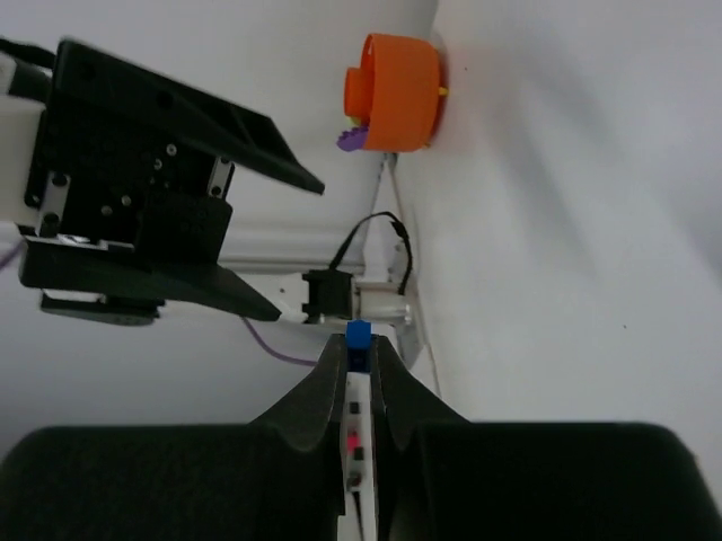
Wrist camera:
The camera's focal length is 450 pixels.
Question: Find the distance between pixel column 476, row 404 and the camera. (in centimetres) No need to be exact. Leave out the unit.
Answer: 46

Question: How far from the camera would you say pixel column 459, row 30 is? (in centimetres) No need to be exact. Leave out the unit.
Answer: 53

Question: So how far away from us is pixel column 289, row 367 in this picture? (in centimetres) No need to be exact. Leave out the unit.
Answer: 161

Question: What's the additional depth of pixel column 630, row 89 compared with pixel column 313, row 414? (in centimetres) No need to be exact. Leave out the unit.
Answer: 18

